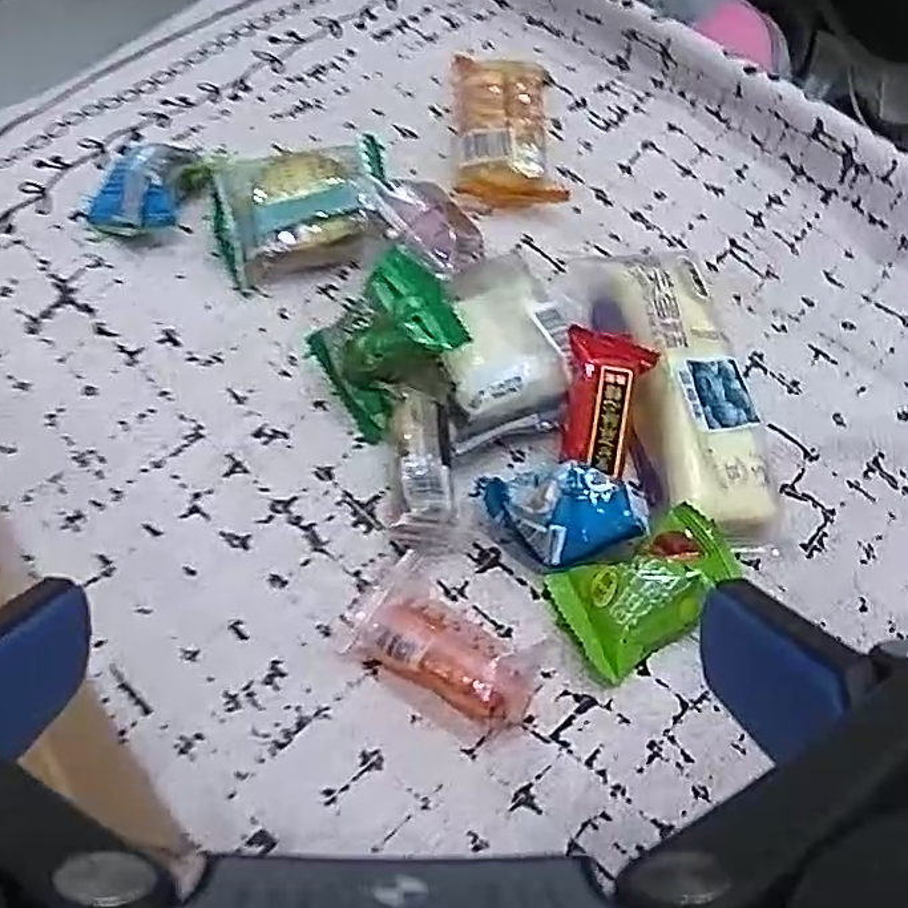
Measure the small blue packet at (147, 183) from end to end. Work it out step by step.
Real size ≈ 4.4 cm
Edges: (119, 236), (169, 144)
Size in the image = √((169 - 119)² + (236 - 144)²) = 105 px
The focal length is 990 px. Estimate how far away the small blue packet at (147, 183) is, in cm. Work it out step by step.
Distance = focal length · real size / size in the image = 990 · 4.4 / 105 = 41.5 cm
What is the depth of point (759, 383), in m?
0.382
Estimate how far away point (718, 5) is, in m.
0.487
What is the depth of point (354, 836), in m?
0.269
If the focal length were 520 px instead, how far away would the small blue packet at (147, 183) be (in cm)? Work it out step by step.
Distance = focal length · real size / size in the image = 520 · 4.4 / 105 = 21.8 cm
